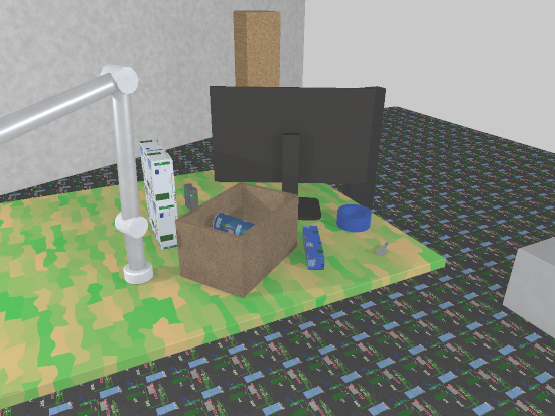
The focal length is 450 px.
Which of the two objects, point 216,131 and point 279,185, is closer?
point 216,131

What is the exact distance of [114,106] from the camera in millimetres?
1006

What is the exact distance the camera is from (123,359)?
932 millimetres

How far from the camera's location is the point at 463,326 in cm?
233.8

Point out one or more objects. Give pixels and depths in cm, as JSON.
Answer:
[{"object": "box", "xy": [159, 191], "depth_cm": 125.9}, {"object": "monitor", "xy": [291, 136], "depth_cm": 146.1}]

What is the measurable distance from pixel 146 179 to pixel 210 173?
1.828 ft

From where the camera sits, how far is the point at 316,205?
1.609m

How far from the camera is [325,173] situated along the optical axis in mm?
1542

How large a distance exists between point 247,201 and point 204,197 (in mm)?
359

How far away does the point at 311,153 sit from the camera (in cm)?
151.2

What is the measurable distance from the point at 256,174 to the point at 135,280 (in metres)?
0.570

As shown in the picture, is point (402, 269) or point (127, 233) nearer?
point (127, 233)

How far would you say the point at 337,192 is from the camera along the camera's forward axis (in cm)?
174.5

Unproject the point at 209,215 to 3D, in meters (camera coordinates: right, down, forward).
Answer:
(-0.190, 0.019, 1.246)

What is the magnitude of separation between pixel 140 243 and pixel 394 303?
1.751m

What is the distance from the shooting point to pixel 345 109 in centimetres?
144.8

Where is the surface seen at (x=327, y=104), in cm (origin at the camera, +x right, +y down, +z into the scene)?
(16.1, -33.2, 144.2)
